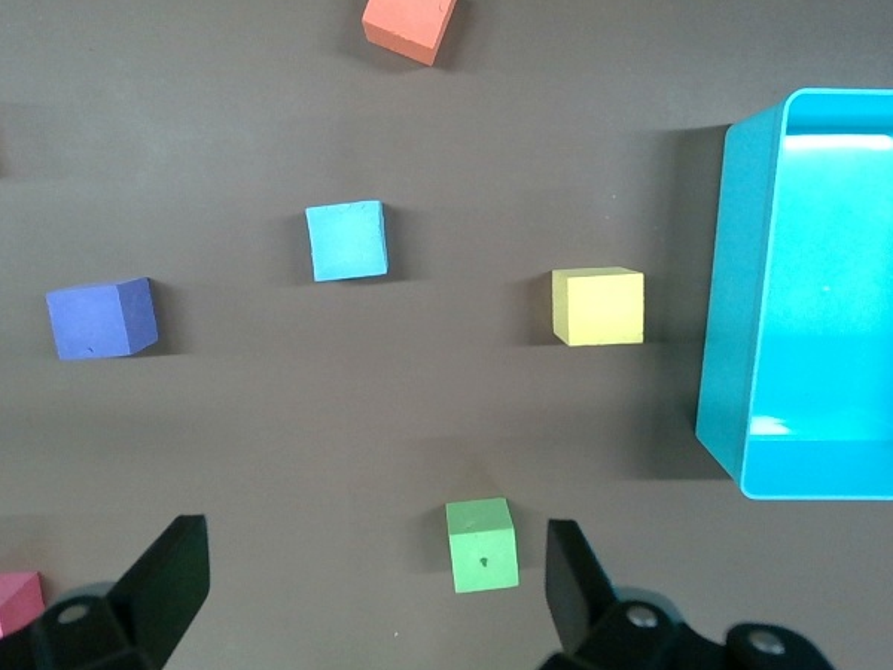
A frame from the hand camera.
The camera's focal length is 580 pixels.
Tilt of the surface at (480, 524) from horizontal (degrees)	86
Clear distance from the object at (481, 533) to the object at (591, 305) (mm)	175
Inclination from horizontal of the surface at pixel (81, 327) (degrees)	0
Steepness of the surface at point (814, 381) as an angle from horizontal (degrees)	0
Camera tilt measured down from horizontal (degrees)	78
